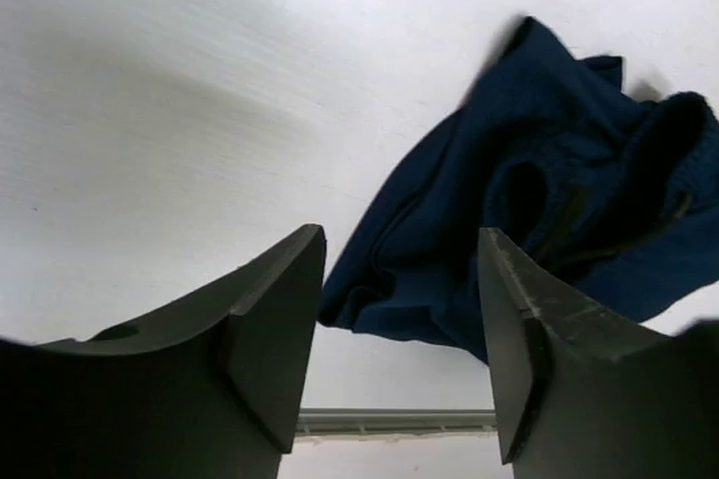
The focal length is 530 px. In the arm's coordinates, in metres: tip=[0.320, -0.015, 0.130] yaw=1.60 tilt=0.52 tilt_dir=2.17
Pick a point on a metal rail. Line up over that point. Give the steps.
Metal rail: pixel (388, 422)
Going straight down, the gripper lands at: (293, 76)
Gap right in the image ≈ 0.038 m
Gap up in the image ≈ -0.324 m
Image right, in the arm's axes = (cos(yaw), sin(yaw)) = (cos(1.60), sin(1.60)) = (-0.029, 1.000)
Image up, in the arm's axes = (-sin(yaw), cos(yaw)) = (-1.000, -0.029)
Move = gap right * image right + gap up * image up = 0.038 * (-0.029, 1.000) + (-0.324) * (-1.000, -0.029) = (0.323, 0.047) m
Goal = tip + move = (0.320, -0.015) + (0.323, 0.047) = (0.643, 0.032) m
Length of the move = sqrt(0.323^2 + 0.047^2) = 0.326 m
Lined up to begin with (within 0.02 m)? 0.326 >= 0.02, so no
